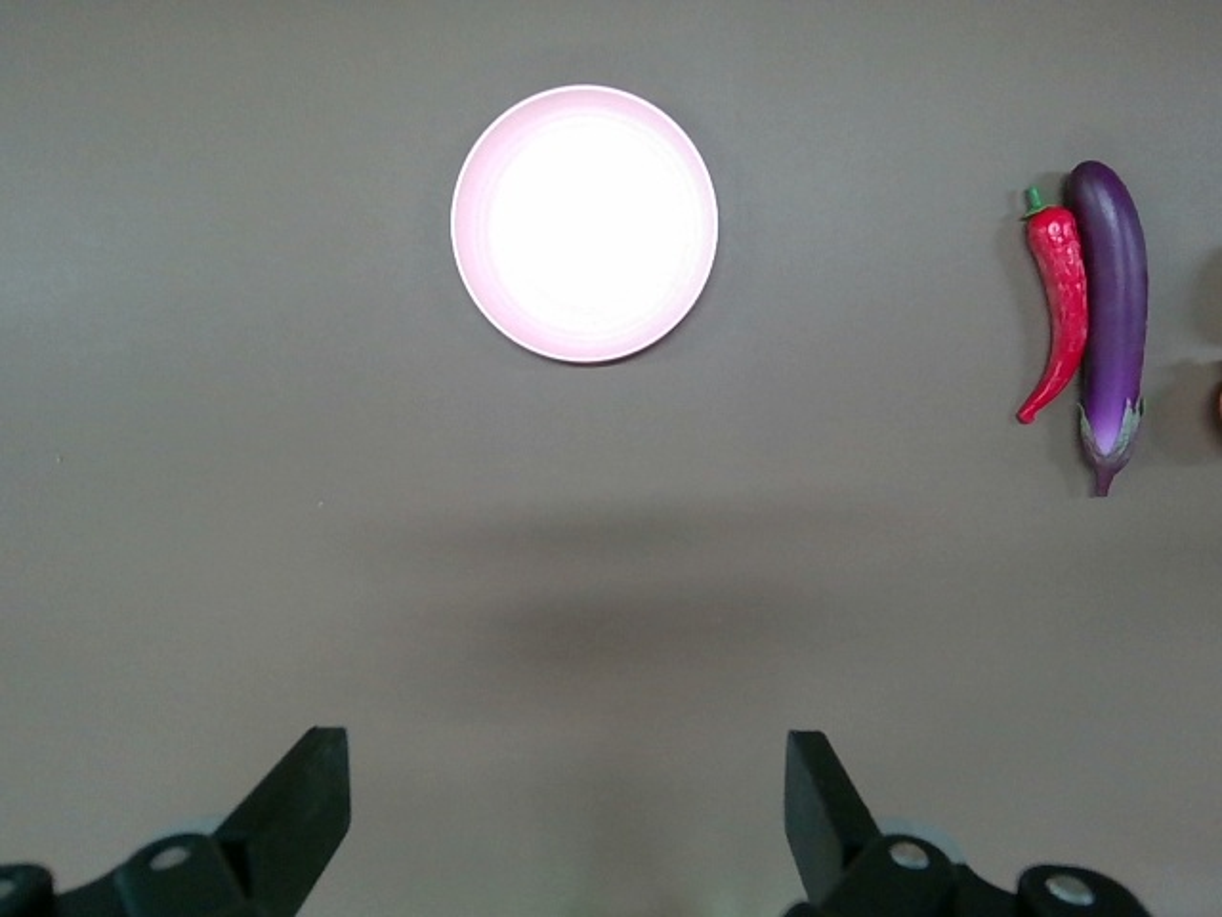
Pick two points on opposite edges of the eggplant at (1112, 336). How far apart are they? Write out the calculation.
Actual size ≈ 22.2 cm
Edges: (1102, 164), (1121, 469)
Size in the image = sqrt((1121 - 1102)^2 + (469 - 164)^2) = 306 px
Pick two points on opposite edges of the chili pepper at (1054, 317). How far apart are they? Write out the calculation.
Actual size ≈ 13.9 cm
Edges: (1052, 399), (1057, 208)
Size in the image = sqrt((1057 - 1052)^2 + (399 - 208)^2) = 191 px
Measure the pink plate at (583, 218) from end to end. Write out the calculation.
Actual size ≈ 19.7 cm
Edges: (584, 86), (584, 362)
Size in the image = 362 - 86 = 276 px
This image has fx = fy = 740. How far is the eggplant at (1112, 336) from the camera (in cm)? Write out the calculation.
Depth = focal length * actual size / size in the image = 740 * 22.2 / 306 = 53.7 cm
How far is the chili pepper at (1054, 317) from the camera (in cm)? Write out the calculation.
Depth = focal length * actual size / size in the image = 740 * 13.9 / 191 = 53.9 cm
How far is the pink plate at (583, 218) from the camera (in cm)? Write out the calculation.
Depth = focal length * actual size / size in the image = 740 * 19.7 / 276 = 52.8 cm
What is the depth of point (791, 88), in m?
0.543
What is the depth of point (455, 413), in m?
0.586
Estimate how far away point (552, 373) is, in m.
0.580
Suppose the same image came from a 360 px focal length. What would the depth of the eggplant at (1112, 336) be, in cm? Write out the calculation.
Depth = focal length * actual size / size in the image = 360 * 22.2 / 306 = 26.1 cm
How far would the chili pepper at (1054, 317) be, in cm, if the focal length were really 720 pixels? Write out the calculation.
Depth = focal length * actual size / size in the image = 720 * 13.9 / 191 = 52.4 cm
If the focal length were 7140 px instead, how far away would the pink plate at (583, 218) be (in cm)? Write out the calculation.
Depth = focal length * actual size / size in the image = 7140 * 19.7 / 276 = 509.6 cm
